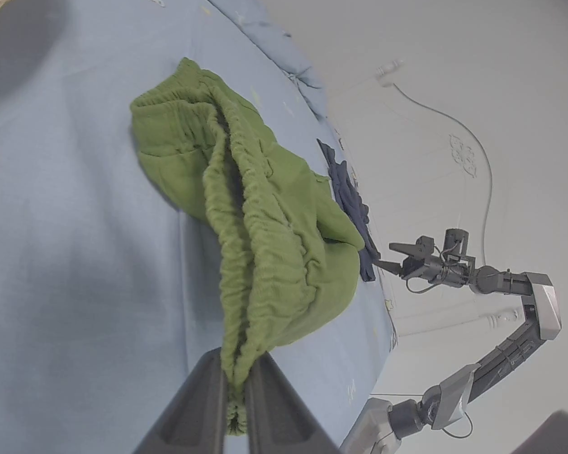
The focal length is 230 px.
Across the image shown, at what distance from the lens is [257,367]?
0.074 meters

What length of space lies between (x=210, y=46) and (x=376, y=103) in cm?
119.3

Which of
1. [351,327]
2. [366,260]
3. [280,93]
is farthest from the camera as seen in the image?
[366,260]

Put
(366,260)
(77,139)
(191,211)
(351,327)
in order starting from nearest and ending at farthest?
(77,139), (191,211), (351,327), (366,260)

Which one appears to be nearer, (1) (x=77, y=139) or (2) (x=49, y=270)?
(2) (x=49, y=270)

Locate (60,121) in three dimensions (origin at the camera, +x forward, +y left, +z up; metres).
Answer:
(0.091, 0.127, 0.065)

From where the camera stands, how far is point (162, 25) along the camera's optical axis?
0.211m

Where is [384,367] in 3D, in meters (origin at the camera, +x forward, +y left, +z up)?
(0.703, -0.355, -0.464)

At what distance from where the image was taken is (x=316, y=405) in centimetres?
24.1

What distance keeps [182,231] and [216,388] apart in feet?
0.387

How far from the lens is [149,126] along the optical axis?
12.1 cm

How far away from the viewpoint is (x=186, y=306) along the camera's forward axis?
139 mm

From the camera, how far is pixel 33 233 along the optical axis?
0.069 metres

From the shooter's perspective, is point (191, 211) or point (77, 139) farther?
point (191, 211)

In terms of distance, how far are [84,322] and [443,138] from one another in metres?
1.343

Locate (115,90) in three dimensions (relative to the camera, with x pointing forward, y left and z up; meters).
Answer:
(0.132, 0.122, 0.107)

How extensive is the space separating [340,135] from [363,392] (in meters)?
1.240

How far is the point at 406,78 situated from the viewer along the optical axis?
3.798ft

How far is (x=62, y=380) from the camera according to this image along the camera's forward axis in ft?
0.199

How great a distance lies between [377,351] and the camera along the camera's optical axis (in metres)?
0.611

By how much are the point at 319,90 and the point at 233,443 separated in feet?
3.621

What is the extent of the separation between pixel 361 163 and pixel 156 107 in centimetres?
121.4

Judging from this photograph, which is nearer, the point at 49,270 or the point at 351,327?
the point at 49,270
